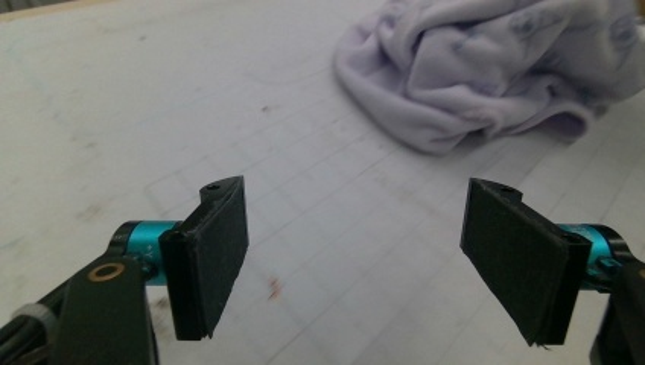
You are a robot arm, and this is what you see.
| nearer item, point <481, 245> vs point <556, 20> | Point <481, 245> |
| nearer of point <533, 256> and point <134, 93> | Point <533, 256> |
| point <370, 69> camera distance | 28.3 cm |
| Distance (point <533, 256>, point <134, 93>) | 26.6 cm |
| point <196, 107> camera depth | 23.9 cm |
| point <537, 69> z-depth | 24.1 cm |
